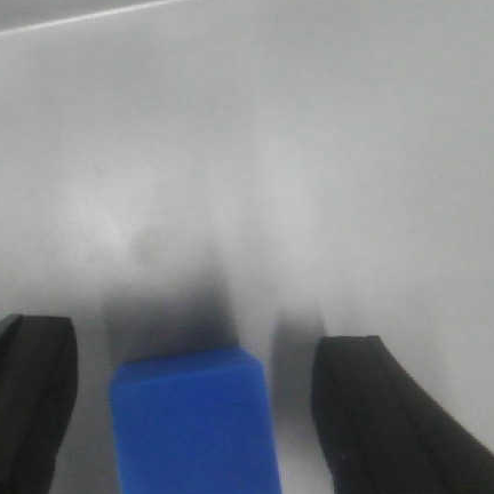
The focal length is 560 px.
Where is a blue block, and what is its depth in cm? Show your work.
Position in the image: (198, 469)
Endpoints: (117, 455), (272, 434)
Size in the image = √((272 - 117)² + (455 - 434)²) = 156 px
Real size ≈ 3.4 cm
Distance = focal length · real size / size in the image = 560 · 3.4 / 156 = 12.2 cm
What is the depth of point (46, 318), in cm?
11.6
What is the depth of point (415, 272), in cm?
15.3
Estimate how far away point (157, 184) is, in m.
0.153
